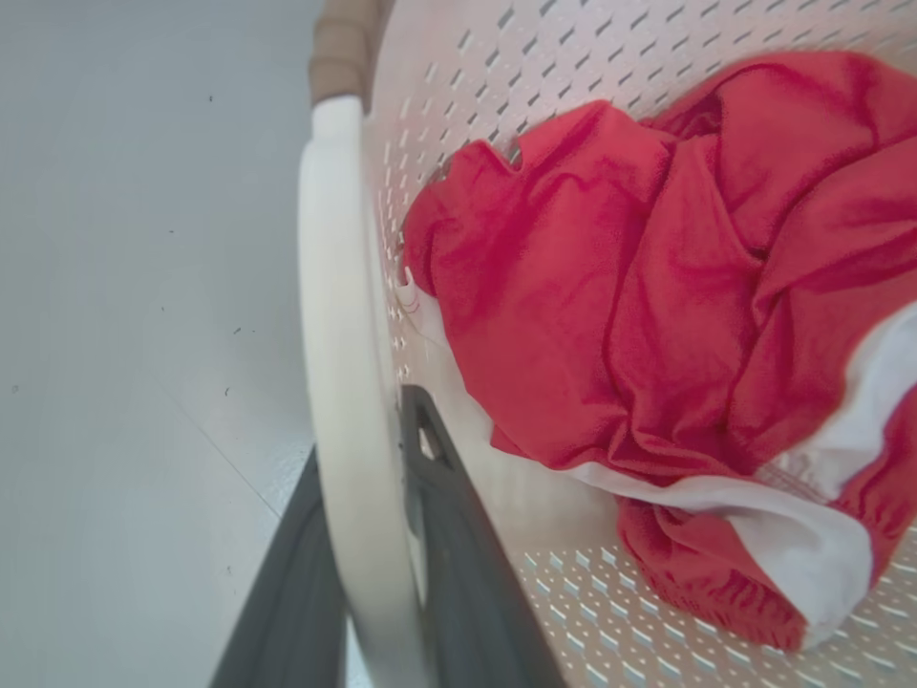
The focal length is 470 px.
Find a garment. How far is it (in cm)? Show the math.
Position in the image: (688, 275)
Endpoints: (607, 489), (800, 52)
Size in pixels = sqrt((800 - 607)^2 + (489 - 52)^2) = 478 px
Actual size: about 17.4 cm
Depth = focal length * actual size / size in pixels = 470 * 17.4 / 478 = 17.1 cm
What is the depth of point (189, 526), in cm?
23.7
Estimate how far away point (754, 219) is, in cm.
16.1
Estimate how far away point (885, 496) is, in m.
0.14
